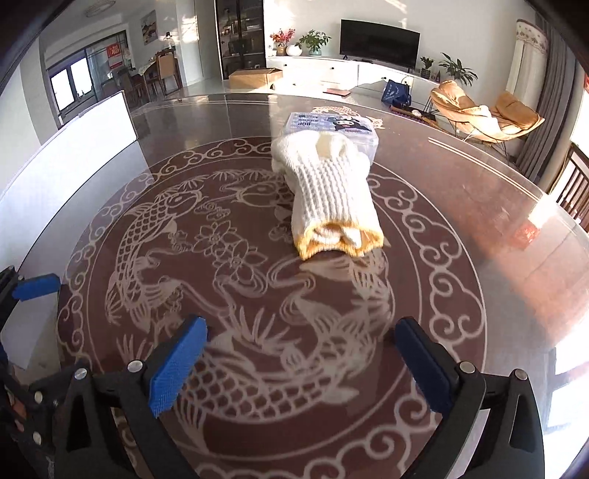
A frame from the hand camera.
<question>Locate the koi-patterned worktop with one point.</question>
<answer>[478, 206]</answer>
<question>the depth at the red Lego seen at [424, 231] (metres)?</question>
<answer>This photo doesn't show any red Lego.</answer>
